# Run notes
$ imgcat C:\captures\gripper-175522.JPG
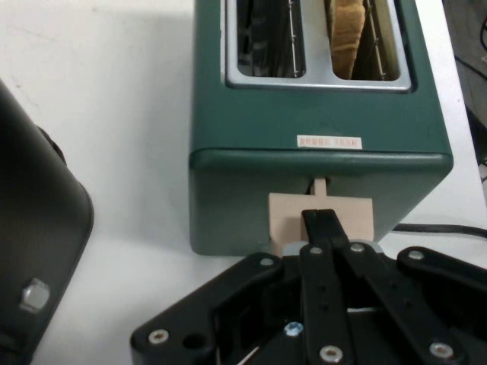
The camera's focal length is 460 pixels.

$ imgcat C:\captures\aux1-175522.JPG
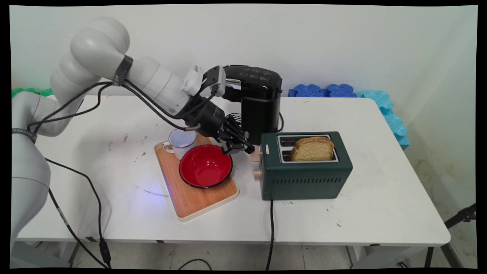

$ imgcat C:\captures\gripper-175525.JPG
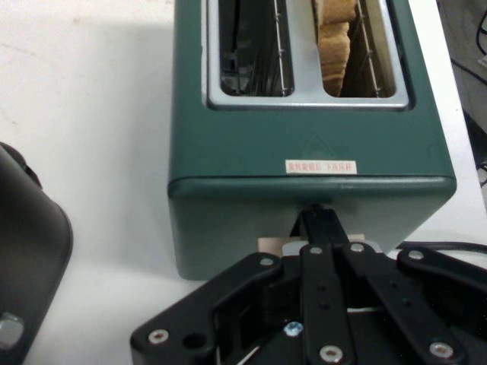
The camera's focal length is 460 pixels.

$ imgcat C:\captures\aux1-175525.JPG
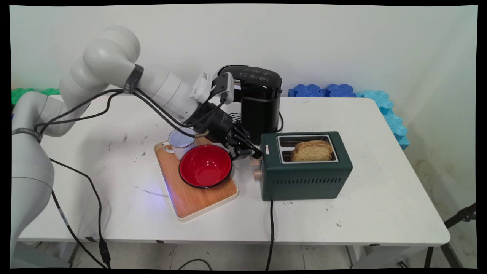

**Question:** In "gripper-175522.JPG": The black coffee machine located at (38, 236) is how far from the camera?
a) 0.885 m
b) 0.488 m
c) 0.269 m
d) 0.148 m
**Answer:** c)

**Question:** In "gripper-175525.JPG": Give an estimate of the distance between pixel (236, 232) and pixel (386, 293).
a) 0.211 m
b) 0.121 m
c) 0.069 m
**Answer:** b)

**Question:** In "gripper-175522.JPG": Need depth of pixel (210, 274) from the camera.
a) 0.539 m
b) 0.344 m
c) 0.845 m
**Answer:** b)

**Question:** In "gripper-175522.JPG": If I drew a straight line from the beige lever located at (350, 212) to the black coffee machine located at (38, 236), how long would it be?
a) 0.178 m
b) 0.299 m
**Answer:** a)

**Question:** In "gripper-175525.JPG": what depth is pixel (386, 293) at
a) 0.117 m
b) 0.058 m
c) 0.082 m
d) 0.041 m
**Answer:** a)

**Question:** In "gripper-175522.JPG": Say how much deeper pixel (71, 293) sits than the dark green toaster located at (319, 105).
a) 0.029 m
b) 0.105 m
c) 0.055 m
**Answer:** b)

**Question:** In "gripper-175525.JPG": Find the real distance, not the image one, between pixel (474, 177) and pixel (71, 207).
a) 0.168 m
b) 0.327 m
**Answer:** b)

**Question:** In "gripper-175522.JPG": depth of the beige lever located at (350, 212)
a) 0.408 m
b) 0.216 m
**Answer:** b)

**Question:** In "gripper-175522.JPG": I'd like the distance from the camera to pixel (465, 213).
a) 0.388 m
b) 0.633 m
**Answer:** a)

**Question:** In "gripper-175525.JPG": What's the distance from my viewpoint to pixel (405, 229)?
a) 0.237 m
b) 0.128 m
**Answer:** a)

